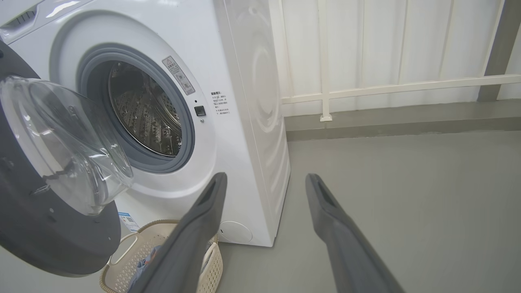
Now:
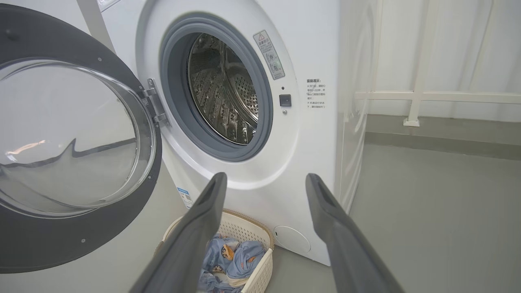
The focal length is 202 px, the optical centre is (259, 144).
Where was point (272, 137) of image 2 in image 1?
[197, 144]
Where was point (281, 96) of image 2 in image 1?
[196, 108]
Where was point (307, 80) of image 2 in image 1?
[211, 93]
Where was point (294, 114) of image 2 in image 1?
[209, 121]
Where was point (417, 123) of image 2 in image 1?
[330, 118]
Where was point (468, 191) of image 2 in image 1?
[371, 164]
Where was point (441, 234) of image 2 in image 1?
[353, 201]
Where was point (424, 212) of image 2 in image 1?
[340, 187]
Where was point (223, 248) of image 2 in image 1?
hidden
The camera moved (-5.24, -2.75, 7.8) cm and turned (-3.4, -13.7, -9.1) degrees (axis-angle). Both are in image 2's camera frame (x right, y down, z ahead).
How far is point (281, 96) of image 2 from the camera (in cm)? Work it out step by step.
Same point in image 1: (196, 108)
Lens distortion: small
Corrected for the turn = (196, 108) rotated by (3.4, 13.7, 9.1) degrees = (253, 92)
Shift in x = 253 − 281 = -28 px
Pixels from centre = 253 − 259 = -6 px
Depth = (focal length × move right − pixels from centre × move ahead) ÷ shift = (202 × (-5.24) − (-6) × 7.8) ÷ (-28) = (-1058.48 − (-46.8)) ÷ (-28) = -1011.68 ÷ (-28) = 36.1 cm
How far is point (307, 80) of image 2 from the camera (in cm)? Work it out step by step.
Same point in image 1: (211, 93)
Lens distortion: small
Corrected for the turn = (211, 93) rotated by (3.4, 13.7, 9.1) degrees = (269, 78)
Shift in x = 269 − 307 = -38 px
Pixels from centre = 269 − 259 = 10 px
Depth = (focal length × move right − pixels from centre × move ahead) ÷ shift = (202 × (-5.24) − 10 × 7.8) ÷ (-38) = (-1058.48 − 78) ÷ (-38) = -1136.48 ÷ (-38) = 29.9 cm
